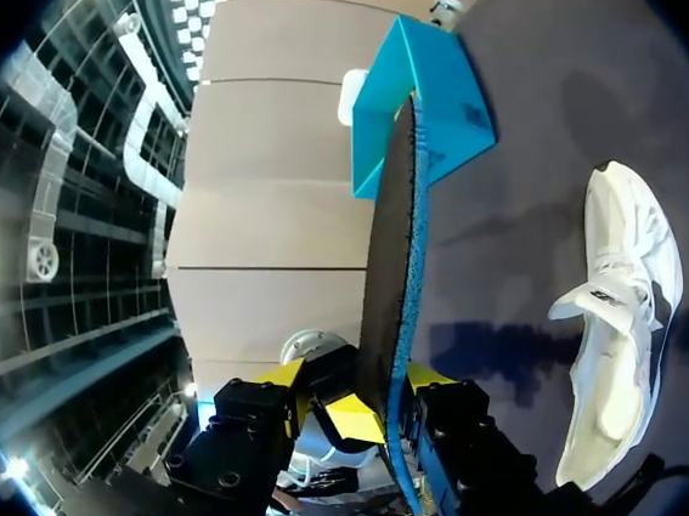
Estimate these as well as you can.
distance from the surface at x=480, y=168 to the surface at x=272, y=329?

1.61 metres.

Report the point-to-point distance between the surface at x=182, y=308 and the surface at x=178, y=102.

6.09 metres.

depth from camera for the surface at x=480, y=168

0.37 metres.

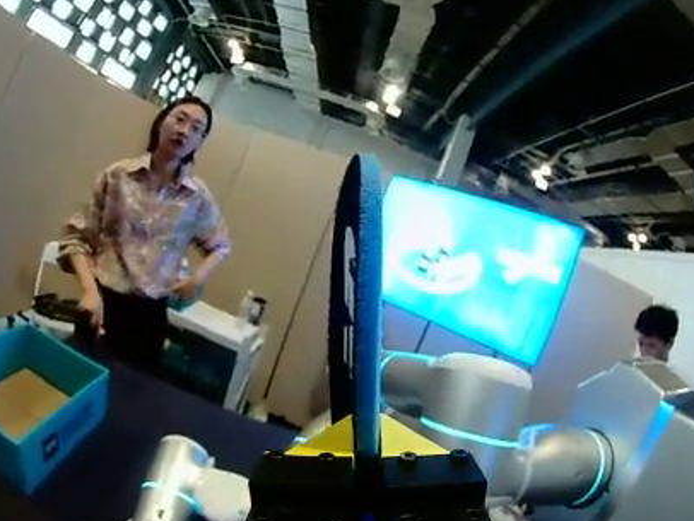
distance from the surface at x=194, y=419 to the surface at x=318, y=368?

1.41 metres.

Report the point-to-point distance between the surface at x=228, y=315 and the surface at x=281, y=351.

0.42 metres.

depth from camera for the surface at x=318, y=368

2.27 metres.

